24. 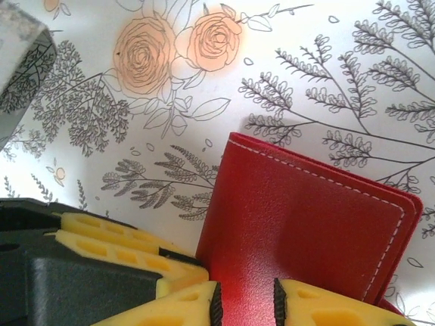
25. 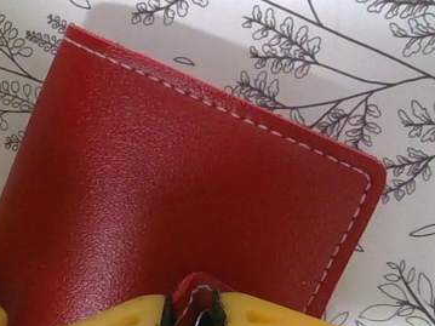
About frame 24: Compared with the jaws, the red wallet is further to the right in the image.
